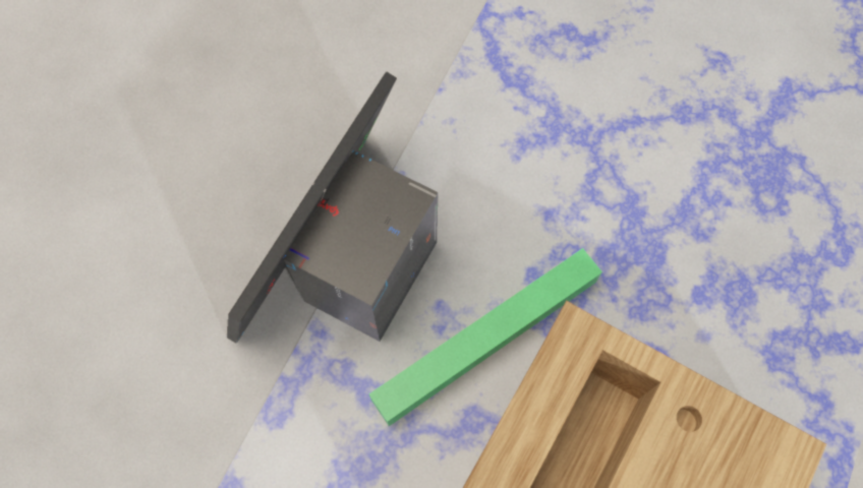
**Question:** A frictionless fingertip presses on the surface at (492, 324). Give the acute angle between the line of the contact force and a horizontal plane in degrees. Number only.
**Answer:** 90

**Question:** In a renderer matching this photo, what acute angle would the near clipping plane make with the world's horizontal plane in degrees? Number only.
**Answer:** 21

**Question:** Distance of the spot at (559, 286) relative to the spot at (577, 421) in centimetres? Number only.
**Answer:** 6.3

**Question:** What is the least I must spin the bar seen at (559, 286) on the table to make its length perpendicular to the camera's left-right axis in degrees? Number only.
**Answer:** 55

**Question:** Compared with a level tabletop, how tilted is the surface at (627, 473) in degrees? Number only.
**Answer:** 0

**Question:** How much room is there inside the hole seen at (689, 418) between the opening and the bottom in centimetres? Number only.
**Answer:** 0.9

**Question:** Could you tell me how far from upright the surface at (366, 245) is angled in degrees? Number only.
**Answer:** 90

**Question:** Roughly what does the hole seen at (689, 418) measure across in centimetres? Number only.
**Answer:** 1.1

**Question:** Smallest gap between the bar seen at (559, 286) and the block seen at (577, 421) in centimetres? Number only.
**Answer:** 0.6

